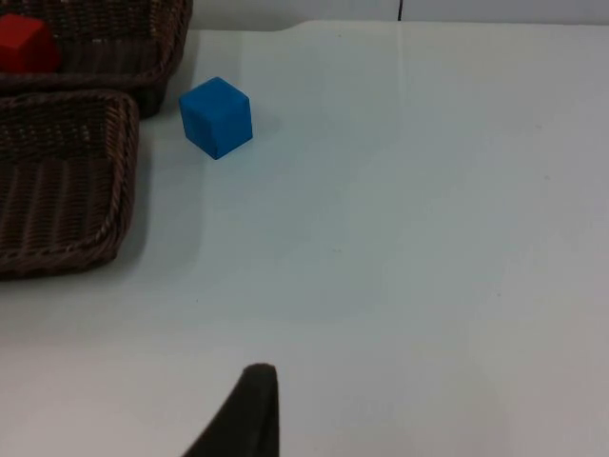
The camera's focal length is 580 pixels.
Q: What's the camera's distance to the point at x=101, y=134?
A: 543 millimetres
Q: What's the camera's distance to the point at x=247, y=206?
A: 530 millimetres
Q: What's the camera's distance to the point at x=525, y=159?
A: 566 millimetres
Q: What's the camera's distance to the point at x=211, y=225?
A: 515 millimetres
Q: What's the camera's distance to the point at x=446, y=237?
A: 504 millimetres
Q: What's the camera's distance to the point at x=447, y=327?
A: 446 millimetres
